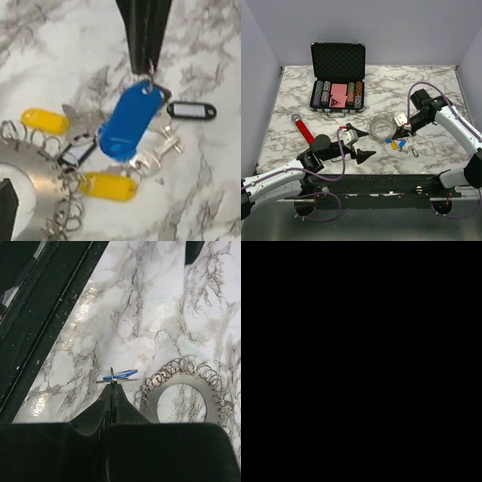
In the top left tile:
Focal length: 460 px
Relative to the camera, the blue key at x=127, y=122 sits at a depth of 0.240 m.
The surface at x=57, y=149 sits 0.417 m from the camera.
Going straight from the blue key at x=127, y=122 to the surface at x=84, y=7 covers 0.350 m.
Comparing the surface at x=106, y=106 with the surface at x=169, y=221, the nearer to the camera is the surface at x=169, y=221.
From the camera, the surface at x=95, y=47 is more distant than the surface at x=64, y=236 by 0.151 m.
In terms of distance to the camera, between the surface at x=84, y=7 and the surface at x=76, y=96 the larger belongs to the surface at x=84, y=7.
